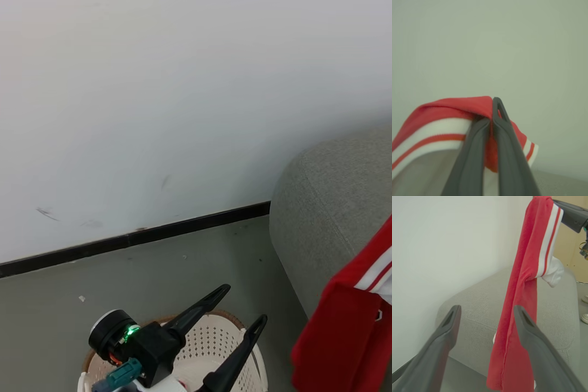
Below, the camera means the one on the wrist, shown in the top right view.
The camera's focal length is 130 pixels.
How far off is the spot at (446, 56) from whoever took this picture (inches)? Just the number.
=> 20.8
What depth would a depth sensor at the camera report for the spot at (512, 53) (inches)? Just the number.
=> 20.5
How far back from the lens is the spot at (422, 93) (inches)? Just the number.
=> 22.6
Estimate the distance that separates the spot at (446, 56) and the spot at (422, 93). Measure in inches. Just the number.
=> 7.6
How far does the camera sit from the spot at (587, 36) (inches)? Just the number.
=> 19.4
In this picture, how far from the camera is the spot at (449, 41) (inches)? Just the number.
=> 20.1
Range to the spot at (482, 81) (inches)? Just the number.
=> 21.9
